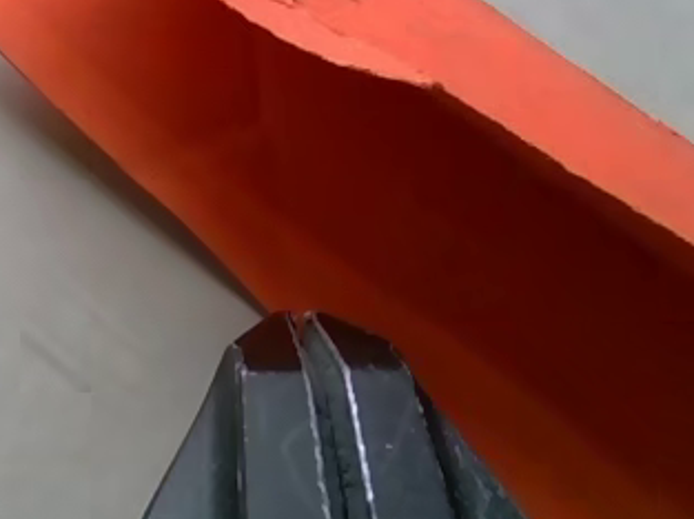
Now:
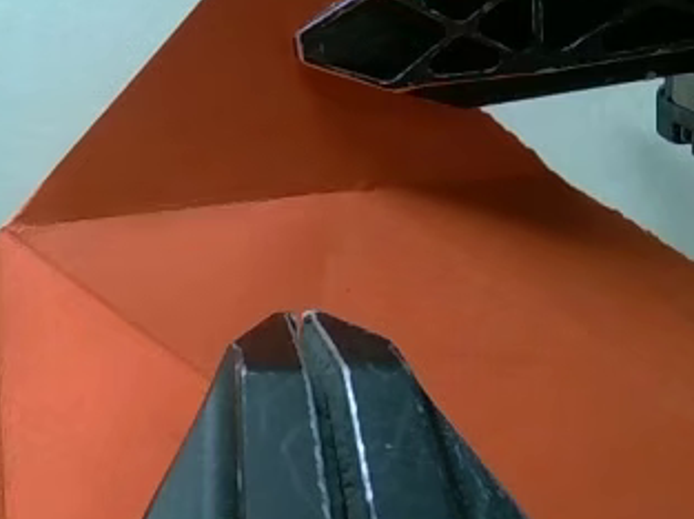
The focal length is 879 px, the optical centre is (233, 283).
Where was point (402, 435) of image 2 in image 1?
on the gripper
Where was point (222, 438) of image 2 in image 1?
on the gripper
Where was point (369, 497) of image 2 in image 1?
on the gripper
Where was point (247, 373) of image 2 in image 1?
on the gripper
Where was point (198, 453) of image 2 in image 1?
on the gripper
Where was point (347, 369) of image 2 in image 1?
on the gripper
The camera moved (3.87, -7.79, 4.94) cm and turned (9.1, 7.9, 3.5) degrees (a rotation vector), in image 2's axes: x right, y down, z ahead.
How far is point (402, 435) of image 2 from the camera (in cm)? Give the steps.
Same point in image 1: it moves with the camera, so can't triangulate
Estimated depth ≈ 6.8 cm
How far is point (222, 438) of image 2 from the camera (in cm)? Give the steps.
Same point in image 1: it moves with the camera, so can't triangulate
Estimated depth ≈ 7.1 cm
